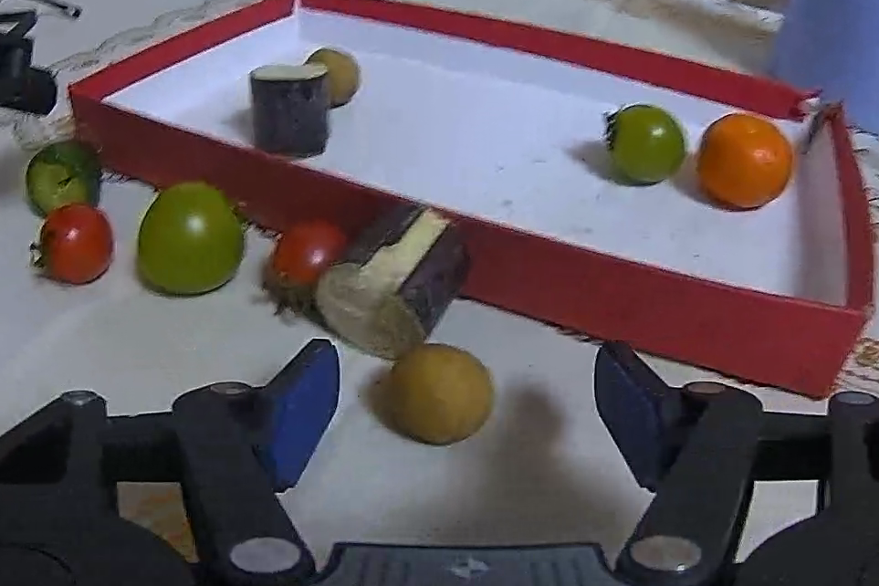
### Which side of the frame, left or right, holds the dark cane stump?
left

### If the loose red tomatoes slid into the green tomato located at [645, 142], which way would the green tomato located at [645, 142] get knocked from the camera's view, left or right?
right

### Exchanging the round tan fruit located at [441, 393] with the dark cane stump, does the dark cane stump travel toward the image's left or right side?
right

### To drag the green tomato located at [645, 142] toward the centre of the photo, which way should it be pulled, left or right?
left

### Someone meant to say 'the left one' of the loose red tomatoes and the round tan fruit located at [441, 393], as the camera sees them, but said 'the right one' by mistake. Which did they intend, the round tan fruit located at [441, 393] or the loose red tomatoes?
the loose red tomatoes

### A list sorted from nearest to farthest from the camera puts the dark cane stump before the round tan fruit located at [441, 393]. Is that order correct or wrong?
wrong

